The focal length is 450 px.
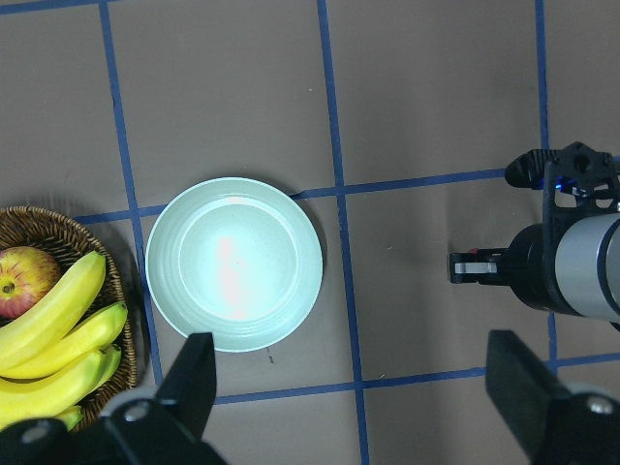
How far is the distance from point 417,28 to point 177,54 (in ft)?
0.874

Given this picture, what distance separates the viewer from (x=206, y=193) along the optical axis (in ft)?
1.650

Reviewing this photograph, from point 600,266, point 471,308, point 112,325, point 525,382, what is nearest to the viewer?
point 525,382

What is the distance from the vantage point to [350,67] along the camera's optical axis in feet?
1.659

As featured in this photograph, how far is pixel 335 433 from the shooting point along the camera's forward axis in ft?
1.831

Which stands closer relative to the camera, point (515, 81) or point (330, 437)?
point (515, 81)

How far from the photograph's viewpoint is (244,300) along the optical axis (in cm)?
52.8

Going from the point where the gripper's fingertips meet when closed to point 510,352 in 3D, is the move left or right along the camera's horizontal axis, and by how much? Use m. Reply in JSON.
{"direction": "right", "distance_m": 0.043}

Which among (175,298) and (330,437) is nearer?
(175,298)

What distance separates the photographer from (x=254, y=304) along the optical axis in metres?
0.529

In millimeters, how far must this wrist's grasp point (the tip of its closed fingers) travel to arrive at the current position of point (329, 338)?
395

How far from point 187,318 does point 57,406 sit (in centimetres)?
15.2

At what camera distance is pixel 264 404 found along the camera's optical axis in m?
0.552

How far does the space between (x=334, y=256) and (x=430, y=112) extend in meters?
0.197

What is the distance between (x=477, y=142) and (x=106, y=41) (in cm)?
43.0

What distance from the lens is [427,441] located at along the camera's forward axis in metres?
0.562

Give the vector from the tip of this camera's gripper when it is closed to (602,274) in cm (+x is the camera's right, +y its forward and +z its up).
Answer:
(16.8, 12.7, 1.1)

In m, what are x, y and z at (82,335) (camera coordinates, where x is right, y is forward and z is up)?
(-0.244, 0.469, -0.109)

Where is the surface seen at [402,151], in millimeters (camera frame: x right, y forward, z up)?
(97, 518, 91)

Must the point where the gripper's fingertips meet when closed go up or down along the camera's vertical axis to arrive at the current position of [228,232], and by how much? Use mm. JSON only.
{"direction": "up", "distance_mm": 37}

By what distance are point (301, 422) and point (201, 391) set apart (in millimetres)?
467

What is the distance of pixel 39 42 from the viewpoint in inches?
19.51

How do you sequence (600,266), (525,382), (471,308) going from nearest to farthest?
(525,382) < (600,266) < (471,308)

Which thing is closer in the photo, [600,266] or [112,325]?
[600,266]

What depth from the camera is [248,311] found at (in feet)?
1.737

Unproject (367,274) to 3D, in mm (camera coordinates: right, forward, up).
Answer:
(59, 535, -52)

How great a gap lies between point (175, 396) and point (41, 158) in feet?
1.651
